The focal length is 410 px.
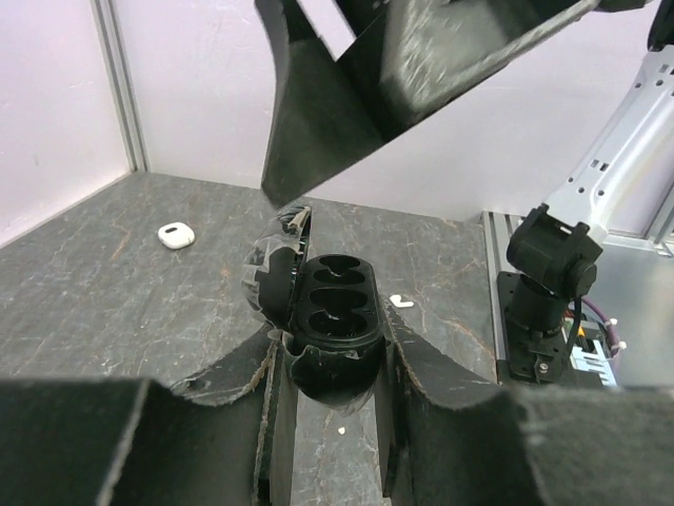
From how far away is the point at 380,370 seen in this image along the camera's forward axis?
0.09 metres

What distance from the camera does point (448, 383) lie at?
0.08 meters

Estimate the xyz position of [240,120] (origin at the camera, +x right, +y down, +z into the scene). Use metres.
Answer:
(-0.197, -0.258, 0.793)

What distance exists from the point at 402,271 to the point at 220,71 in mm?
498

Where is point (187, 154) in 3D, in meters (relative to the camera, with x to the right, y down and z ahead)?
(-0.324, -0.209, 0.857)

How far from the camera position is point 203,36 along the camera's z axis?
727 millimetres

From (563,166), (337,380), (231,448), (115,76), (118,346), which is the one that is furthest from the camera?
(115,76)

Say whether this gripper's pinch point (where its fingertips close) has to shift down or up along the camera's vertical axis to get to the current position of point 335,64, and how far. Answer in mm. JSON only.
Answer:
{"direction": "up", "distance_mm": 112}

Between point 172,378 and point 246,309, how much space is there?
125mm

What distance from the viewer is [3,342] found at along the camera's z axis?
0.45 meters

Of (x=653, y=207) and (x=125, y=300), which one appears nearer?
(x=125, y=300)

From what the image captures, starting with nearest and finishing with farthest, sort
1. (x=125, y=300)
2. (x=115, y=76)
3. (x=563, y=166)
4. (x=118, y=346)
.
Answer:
(x=118, y=346) → (x=125, y=300) → (x=563, y=166) → (x=115, y=76)

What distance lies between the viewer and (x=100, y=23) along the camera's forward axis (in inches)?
28.90

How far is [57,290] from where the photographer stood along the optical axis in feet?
1.73

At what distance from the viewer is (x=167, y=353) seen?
45.3cm

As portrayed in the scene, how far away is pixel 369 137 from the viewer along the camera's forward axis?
0.679ft

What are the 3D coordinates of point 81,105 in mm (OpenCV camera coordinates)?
(-470, -267, 735)

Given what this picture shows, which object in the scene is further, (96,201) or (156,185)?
(156,185)

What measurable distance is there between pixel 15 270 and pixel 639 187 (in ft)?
3.20

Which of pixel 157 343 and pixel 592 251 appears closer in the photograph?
pixel 592 251

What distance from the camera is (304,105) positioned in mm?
188

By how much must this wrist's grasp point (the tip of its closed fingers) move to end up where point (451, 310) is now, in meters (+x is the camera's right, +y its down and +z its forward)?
(0.144, 0.055, 0.395)

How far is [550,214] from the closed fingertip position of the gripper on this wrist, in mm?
371

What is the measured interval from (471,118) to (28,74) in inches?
27.86

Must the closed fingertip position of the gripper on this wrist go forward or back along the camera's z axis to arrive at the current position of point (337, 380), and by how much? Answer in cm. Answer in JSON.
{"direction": "back", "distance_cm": 7.0}

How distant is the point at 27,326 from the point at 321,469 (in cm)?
55.2

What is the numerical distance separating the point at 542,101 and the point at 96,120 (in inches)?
31.37
